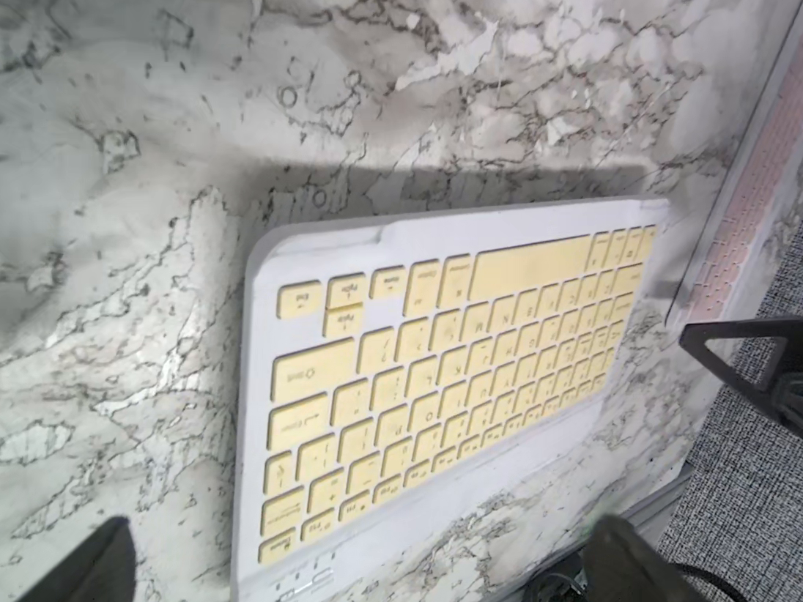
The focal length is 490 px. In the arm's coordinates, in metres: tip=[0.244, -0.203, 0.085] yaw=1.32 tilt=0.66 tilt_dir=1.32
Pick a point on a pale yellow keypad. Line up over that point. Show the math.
Pale yellow keypad: pixel (422, 384)
Where the gripper would land: (203, 351)
Error right in the image ≈ 0.075 m
Error up in the image ≈ -0.038 m
Image right, in the arm's axes = (cos(yaw), sin(yaw)) = (cos(1.32), sin(1.32)) = (0.248, 0.969)
Image up, in the arm's axes = (-sin(yaw), cos(yaw)) = (-0.969, 0.248)
Move = error right × image right + error up × image up = 0.075 × (0.248, 0.969) + (-0.038) × (-0.969, 0.248) = (0.055, 0.063) m
Goal = tip + move = (0.244, -0.203) + (0.055, 0.063) = (0.299, -0.140) m
Distance to move = √(0.055² + 0.063²) = 0.084 m
Lined up already (within 0.02 m)? 0.084 ≥ 0.02, so no
